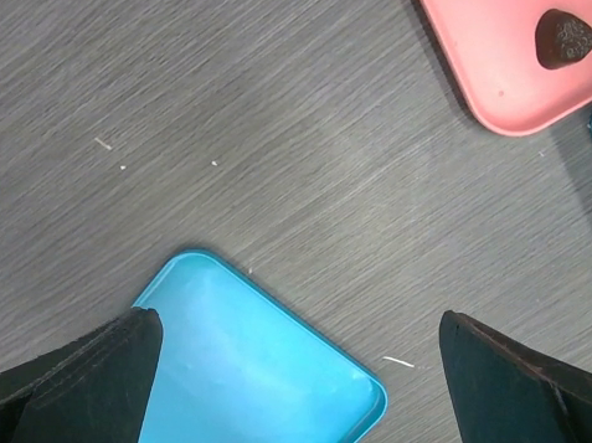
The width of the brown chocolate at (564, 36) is 3 centimetres.
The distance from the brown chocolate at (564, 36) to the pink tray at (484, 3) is 5 centimetres.
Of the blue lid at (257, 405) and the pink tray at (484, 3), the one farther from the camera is the blue lid.
